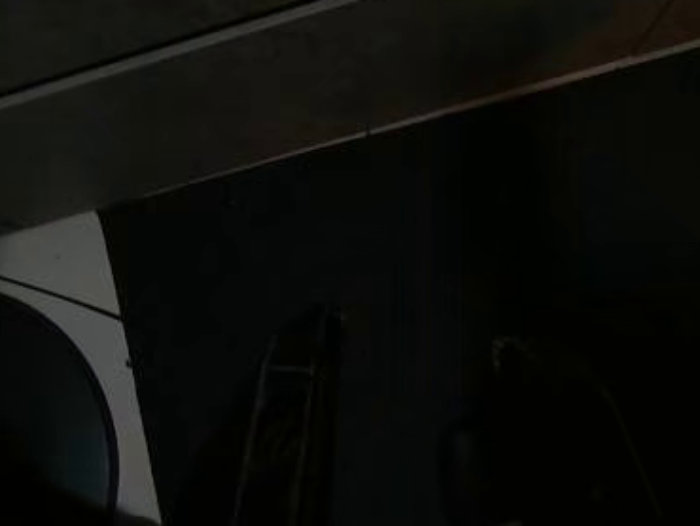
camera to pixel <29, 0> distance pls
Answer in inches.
I'd estimate 11.2 in.
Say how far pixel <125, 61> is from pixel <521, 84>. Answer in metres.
It comes to 0.317 m.
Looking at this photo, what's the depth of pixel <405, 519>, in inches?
Close to 25.7 in.
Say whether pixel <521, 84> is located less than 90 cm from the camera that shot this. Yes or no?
yes
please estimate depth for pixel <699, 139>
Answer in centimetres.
About 61.4 cm.
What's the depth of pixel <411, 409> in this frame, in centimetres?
Estimated at 65.5 cm.
